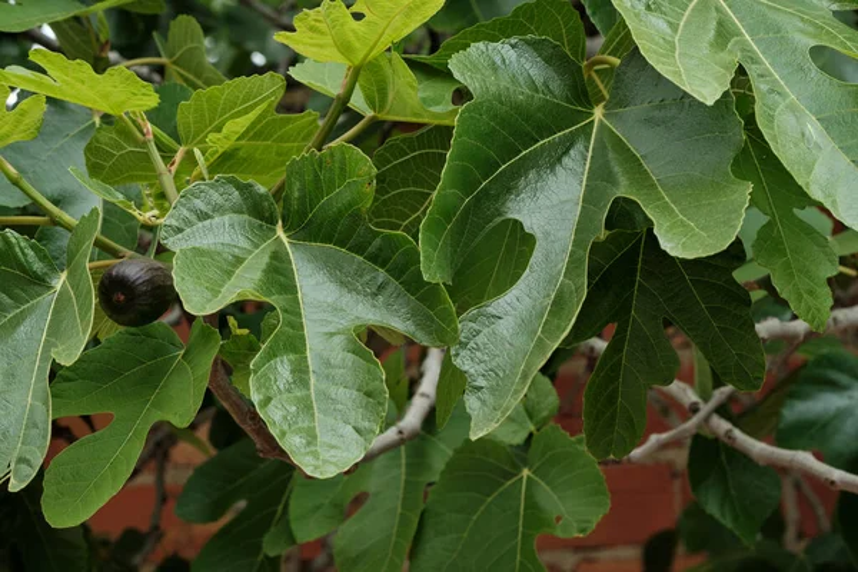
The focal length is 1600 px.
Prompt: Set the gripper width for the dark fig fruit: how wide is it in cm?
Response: 4.2 cm

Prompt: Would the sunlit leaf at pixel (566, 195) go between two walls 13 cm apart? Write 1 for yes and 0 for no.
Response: 0

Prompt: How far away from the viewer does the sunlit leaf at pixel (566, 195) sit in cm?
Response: 85.7 cm

